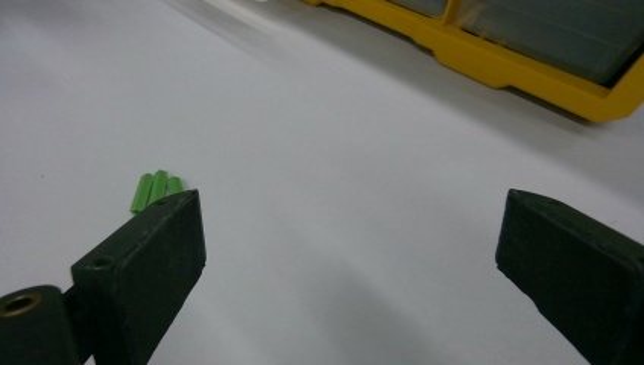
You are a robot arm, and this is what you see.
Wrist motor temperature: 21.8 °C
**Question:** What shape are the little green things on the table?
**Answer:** They are short, thin rods.

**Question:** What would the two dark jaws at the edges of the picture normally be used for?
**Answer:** They are used for gripping and holding objects.

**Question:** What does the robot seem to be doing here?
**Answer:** It seems to be reaching with its open gripper over a white surface, perhaps to pick something up.

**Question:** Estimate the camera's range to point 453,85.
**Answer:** 25 centimetres

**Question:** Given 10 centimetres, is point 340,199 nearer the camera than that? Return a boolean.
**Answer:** False

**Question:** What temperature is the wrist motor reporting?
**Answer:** 21.8 °C

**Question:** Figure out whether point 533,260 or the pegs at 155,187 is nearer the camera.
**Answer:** Point 533,260

